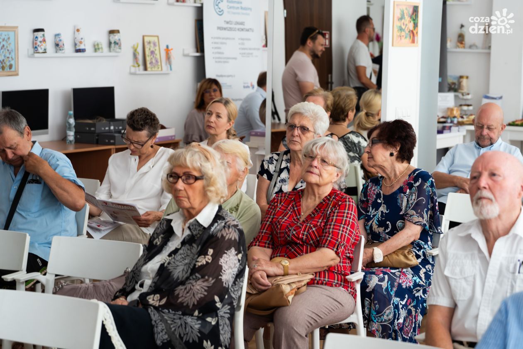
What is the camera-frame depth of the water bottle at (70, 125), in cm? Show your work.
Edge pixels: (70, 110), (70, 144)
True span parallel to the image plane ≈ 33.4 cm
Span in the image = 144 - 110 = 34 px
Focal length ≈ 630 px
Depth = focal length * true span / span in the image = 630 * 33.4 / 34 = 618.9 cm
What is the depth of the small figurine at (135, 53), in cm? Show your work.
Edge pixels: (136, 43), (136, 68)
True span parallel to the image plane ≈ 28.6 cm
Span in the image = 68 - 43 = 25 px
Depth = focal length * true span / span in the image = 630 * 28.6 / 25 = 720.7 cm
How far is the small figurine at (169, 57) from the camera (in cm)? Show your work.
Edge pixels: (168, 44), (168, 70)
True span parallel to the image plane ≈ 31.3 cm
Span in the image = 70 - 44 = 26 px
Depth = focal length * true span / span in the image = 630 * 31.3 / 26 = 758.4 cm
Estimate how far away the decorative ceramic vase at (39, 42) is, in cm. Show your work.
Edge pixels: (39, 28), (40, 53)
True span parallel to the image plane ≈ 24.4 cm
Span in the image = sqrt((40 - 39)^2 + (53 - 28)^2) = 25 px
Depth = focal length * true span / span in the image = 630 * 24.4 / 25 = 614.9 cm
